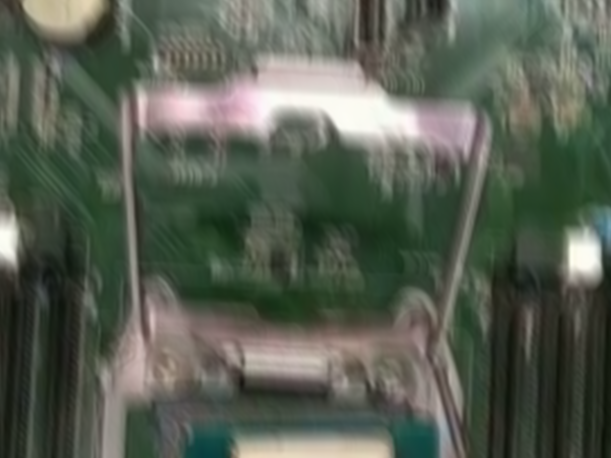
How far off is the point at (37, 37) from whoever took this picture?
19.1 cm
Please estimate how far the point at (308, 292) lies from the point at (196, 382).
3.0 cm
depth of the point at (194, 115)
18.5 cm
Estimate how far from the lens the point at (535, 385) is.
19.1 cm
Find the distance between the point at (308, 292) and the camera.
19.2 cm
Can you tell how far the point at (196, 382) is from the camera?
18.5 cm
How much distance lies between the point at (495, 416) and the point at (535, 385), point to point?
1.1 cm
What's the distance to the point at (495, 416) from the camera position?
19.1 cm
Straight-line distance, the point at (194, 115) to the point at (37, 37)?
4.0 cm
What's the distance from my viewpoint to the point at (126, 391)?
18.7 cm
